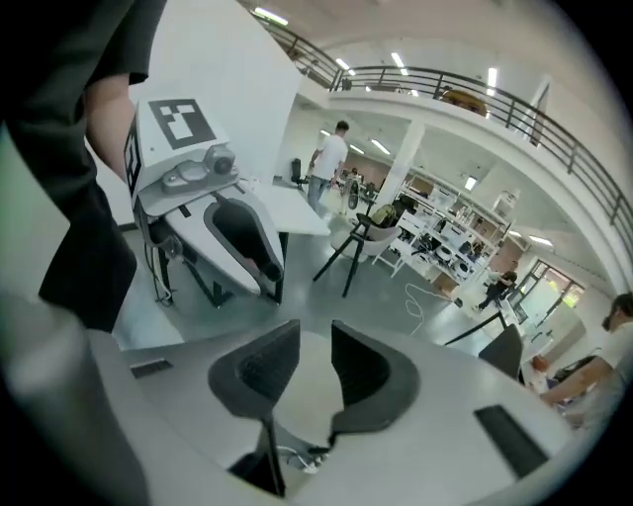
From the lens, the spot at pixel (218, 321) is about 84 centimetres away.
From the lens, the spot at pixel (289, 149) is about 406 centimetres away.
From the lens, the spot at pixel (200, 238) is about 9 centimetres away.
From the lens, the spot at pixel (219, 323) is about 84 centimetres away.
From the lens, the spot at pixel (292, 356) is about 9 centimetres away.
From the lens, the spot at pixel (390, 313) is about 142 centimetres away.
